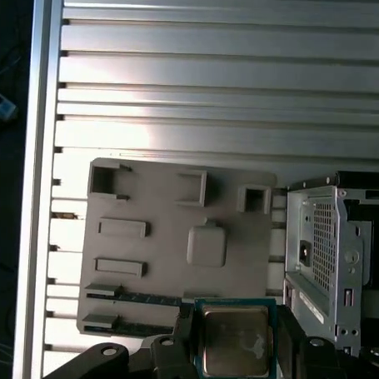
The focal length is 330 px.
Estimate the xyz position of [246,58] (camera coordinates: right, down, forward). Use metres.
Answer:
(0.069, -0.159, 0.395)

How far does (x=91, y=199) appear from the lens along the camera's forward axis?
39.9 centimetres

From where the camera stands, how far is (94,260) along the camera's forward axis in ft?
1.259

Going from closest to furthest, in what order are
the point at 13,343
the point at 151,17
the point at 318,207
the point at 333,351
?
1. the point at 333,351
2. the point at 318,207
3. the point at 151,17
4. the point at 13,343

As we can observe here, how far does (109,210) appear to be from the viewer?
1.300ft

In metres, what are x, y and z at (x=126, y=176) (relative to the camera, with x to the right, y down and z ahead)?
(-0.074, -0.015, 0.396)

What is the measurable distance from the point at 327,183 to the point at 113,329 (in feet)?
0.925

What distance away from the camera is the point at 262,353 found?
146 mm

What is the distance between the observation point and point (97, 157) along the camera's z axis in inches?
15.72

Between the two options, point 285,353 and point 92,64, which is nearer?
point 285,353

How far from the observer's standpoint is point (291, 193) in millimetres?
374

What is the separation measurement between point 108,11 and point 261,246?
1.122ft

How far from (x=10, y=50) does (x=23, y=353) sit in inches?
49.95

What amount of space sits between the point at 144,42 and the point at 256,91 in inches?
5.89

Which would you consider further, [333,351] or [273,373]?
[273,373]

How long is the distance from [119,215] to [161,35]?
0.225 m

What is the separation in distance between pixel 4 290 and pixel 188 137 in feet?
3.999

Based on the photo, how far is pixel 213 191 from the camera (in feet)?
1.266

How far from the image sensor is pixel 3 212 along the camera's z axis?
1.292 meters

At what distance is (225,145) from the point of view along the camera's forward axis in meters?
0.393

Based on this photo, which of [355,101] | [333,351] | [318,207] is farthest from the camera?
[355,101]

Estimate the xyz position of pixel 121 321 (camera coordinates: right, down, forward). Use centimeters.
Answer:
(-8.0, 15.5, 39.1)

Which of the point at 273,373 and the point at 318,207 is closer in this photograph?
the point at 273,373
